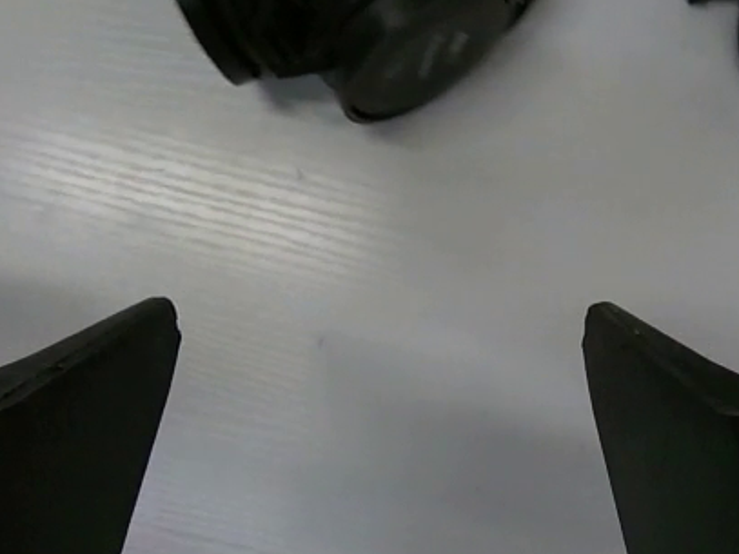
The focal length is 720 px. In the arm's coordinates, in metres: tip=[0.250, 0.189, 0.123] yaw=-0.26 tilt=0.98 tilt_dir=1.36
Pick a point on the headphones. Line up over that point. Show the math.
Headphones: pixel (385, 4)
Where the gripper would land: (413, 313)
Gap right in the image ~ -0.004 m
Gap up in the image ~ 0.088 m
Image right, in the arm's axes = (cos(yaw), sin(yaw)) = (cos(-0.26), sin(-0.26)) = (0.966, -0.257)
Image up, in the arm's axes = (-sin(yaw), cos(yaw)) = (0.257, 0.966)
Move = gap right * image right + gap up * image up = -0.004 * (0.966, -0.257) + 0.088 * (0.257, 0.966) = (0.019, 0.086) m
New position = tip + move = (0.250, 0.189) + (0.019, 0.086) = (0.269, 0.275) m
Length of the move = sqrt(0.019**2 + 0.086**2) = 0.088 m
Lined up already (within 0.02 m)? 0.088 >= 0.02, so no
